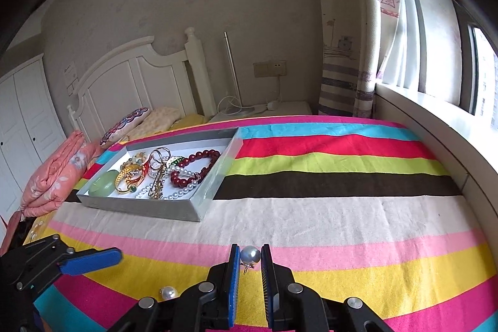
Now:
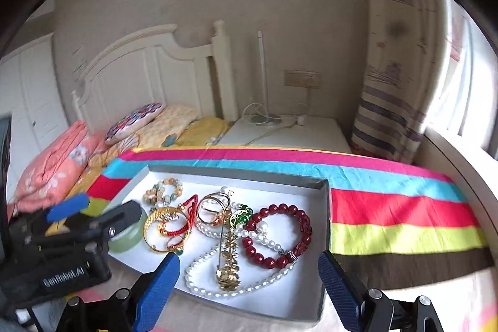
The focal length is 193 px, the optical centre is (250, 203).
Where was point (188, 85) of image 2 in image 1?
[170, 89]
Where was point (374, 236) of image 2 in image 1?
[279, 162]
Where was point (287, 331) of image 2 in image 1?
[183, 225]
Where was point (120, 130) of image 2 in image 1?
[112, 134]
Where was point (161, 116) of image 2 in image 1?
[148, 118]
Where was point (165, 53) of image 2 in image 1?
[147, 63]
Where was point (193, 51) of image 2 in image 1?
[171, 57]
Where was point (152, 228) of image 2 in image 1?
[122, 181]
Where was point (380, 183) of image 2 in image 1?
[305, 130]
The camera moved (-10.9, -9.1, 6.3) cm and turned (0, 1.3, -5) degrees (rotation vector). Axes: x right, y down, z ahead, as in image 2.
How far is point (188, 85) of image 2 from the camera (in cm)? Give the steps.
Same point in image 1: (170, 89)
Lens distortion: too large to triangulate
Estimated depth ≈ 88.7 cm
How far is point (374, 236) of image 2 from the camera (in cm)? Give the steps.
Same point in image 1: (279, 162)
Lens distortion: too large to triangulate
Estimated depth ≈ 19.1 cm
